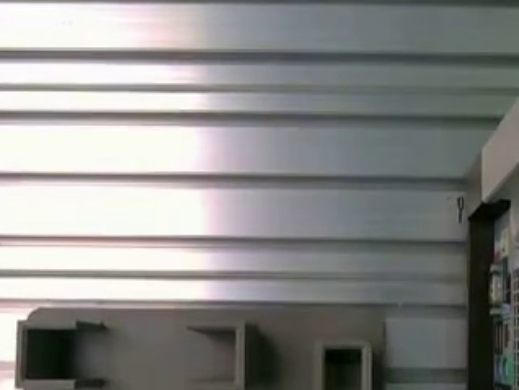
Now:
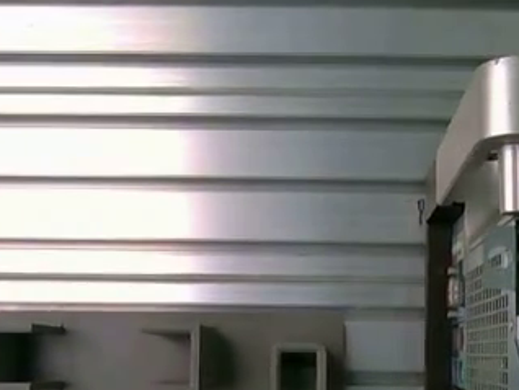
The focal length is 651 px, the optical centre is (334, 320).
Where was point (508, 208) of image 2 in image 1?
out of view
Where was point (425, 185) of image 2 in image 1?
[465, 182]
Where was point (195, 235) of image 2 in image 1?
[235, 233]
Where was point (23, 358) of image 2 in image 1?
[63, 355]
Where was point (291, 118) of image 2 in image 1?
[330, 115]
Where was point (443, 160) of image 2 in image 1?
[491, 157]
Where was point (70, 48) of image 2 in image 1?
[109, 45]
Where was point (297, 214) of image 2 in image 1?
[337, 211]
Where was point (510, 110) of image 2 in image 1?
out of view
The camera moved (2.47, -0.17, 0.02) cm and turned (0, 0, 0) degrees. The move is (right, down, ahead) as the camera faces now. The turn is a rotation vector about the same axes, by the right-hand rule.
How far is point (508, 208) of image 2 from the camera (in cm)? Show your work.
Match in image 1: out of view, so can't triangulate
Estimated depth ≈ 24.2 cm
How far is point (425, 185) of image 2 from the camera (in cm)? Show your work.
Match in image 1: (465, 182)
Lens distortion: small
Without the rotation = (465, 182) rotated by (0, 0, 0) degrees = (465, 182)
Disparity in x = 465 − 425 = 40 px
Pixels from centre = 465 − 334 = 131 px
Depth = (focal length × move right − pixels from centre × move ahead) / disparity = (651 × 2.47 − 131 × 0.02) / 40 = (1607.97 − 2.62) / 40 = 1605.35 / 40 = 40.1 cm
